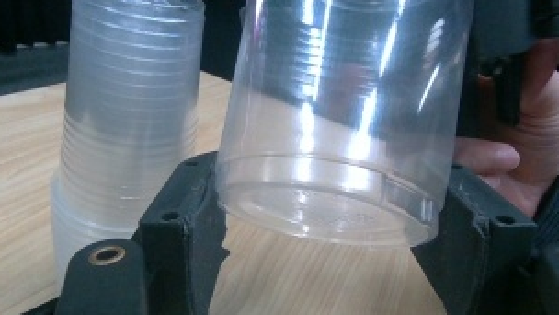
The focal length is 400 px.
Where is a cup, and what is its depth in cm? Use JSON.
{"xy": [333, 161], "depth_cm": 7.7}
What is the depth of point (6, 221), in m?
0.28
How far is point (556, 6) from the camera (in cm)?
11.0
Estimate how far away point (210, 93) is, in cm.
60.6
